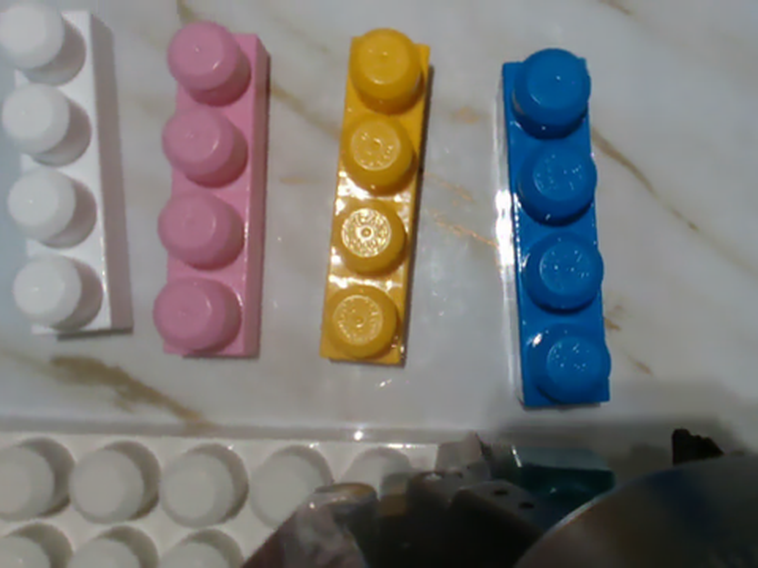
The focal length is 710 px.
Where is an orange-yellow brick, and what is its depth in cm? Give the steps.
Position in the image: (367, 199)
Opposite edges: (336, 192), (415, 200)
Apparent span = √((415 - 336)² + (200 - 192)²) = 79 px
Real span ≈ 3.0 cm
Distance = focal length × real span / apparent span = 710 × 3.0 / 79 = 27.0 cm
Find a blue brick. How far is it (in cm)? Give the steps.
Position in the image: (558, 229)
Opposite edges: (544, 49), (568, 405)
Apparent span = √((568 - 544)² + (405 - 49)²) = 357 px
Real span ≈ 12.2 cm
Distance = focal length × real span / apparent span = 710 × 12.2 / 357 = 24.3 cm
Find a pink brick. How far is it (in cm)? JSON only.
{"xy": [207, 188], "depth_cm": 27.6}
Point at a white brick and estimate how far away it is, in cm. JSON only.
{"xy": [59, 174], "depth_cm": 26.3}
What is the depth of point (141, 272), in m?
0.296
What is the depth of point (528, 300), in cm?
25.8
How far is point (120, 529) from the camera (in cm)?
26.6
